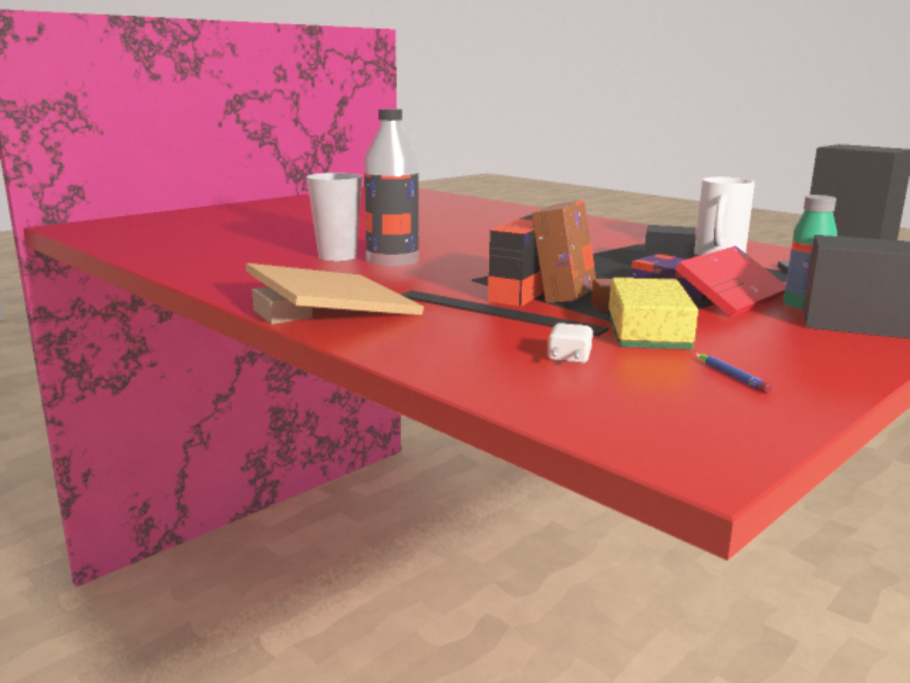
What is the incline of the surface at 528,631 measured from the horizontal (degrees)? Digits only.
0

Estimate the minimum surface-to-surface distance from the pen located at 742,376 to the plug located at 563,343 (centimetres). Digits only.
9.2

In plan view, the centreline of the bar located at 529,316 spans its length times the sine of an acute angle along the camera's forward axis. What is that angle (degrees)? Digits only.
33

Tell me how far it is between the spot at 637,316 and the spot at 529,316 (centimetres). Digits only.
12.7

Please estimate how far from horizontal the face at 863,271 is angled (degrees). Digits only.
90

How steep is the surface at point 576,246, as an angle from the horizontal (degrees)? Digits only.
78

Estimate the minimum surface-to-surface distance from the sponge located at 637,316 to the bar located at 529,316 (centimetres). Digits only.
0.5

